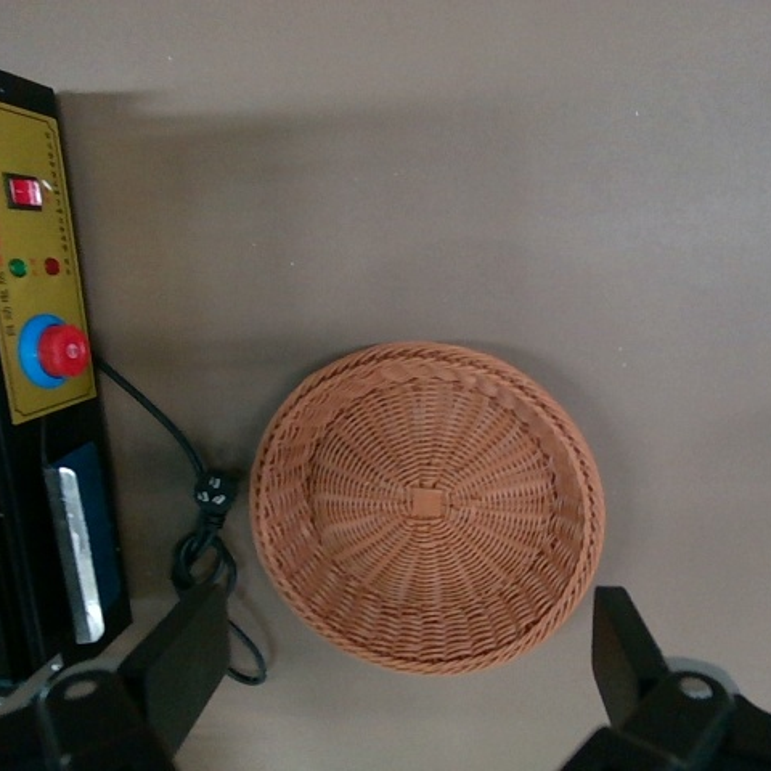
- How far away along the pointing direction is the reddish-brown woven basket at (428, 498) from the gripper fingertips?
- Approximately 14.7 in.
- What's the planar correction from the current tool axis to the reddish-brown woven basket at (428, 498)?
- Left by 0.6 in, down by 4.0 in.
